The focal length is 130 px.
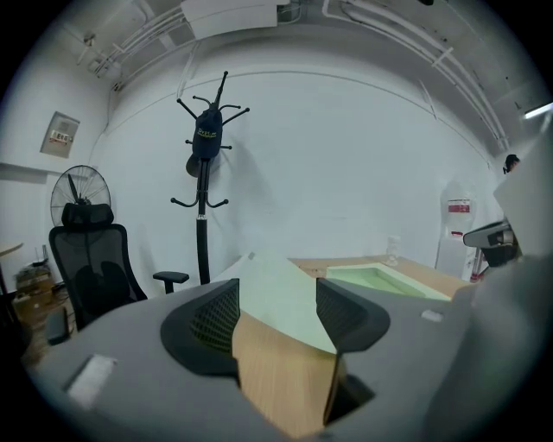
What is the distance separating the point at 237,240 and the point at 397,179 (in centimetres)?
110.2

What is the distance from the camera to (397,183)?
67.1 centimetres

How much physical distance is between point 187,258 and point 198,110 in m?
1.055

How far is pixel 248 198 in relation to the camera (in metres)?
0.708

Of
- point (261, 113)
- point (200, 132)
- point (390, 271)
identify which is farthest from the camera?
point (261, 113)

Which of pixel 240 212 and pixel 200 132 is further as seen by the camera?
pixel 240 212

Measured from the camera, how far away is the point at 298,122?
67.8 centimetres

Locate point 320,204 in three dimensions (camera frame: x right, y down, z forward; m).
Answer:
(0.224, -0.093, 0.697)

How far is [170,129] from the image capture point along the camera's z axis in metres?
0.697

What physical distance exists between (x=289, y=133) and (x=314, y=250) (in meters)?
0.700

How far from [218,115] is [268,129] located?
318 millimetres

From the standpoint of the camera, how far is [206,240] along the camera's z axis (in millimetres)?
559

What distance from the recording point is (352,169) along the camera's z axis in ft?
2.234

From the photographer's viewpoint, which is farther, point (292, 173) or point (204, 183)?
point (292, 173)

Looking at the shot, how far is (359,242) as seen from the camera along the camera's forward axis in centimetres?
69.8

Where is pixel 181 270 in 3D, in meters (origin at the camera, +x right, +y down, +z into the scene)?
(-0.675, 0.342, 0.741)

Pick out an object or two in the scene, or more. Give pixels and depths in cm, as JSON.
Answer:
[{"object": "coat stand", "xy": [206, 148], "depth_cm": 47.7}]

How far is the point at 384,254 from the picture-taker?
693 mm
